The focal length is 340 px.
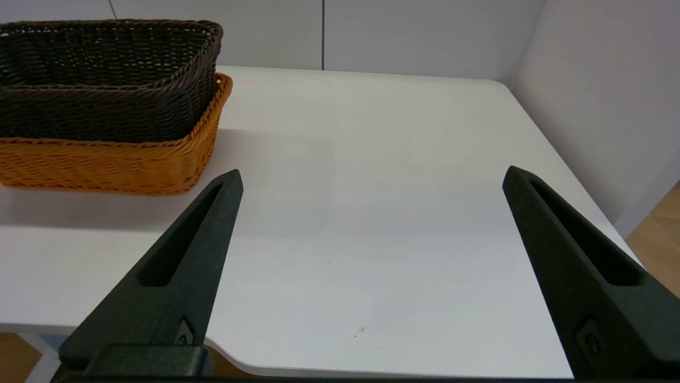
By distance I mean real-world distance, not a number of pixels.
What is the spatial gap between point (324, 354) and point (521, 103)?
683 mm

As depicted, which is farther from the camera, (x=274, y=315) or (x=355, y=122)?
(x=355, y=122)

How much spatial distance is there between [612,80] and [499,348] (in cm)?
44.2

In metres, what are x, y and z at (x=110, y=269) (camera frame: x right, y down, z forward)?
(-0.232, 0.077, 0.344)

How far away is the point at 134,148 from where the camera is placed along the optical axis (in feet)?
1.266

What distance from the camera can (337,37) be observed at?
0.722 m

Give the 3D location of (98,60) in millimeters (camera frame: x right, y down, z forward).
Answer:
(-362, -199, 509)

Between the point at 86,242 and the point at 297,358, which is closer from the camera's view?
the point at 297,358

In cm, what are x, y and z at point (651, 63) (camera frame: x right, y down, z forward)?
(39.7, -16.6, 43.7)

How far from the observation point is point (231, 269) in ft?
1.151

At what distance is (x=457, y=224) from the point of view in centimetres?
41.5

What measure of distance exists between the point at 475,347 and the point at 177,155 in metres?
0.365

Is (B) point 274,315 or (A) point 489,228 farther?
(A) point 489,228

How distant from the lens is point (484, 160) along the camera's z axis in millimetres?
526

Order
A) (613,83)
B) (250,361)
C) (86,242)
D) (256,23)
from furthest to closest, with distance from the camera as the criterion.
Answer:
(256,23), (613,83), (86,242), (250,361)

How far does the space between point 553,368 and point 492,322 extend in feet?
0.183

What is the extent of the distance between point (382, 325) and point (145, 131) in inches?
12.86

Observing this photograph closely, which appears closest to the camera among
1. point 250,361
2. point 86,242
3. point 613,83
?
point 250,361

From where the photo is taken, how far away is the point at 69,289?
12.79 inches

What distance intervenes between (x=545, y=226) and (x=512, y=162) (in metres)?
0.478

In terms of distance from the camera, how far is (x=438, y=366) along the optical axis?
0.282 meters

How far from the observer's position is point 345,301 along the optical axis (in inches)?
12.87

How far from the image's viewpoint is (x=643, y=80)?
1.464ft
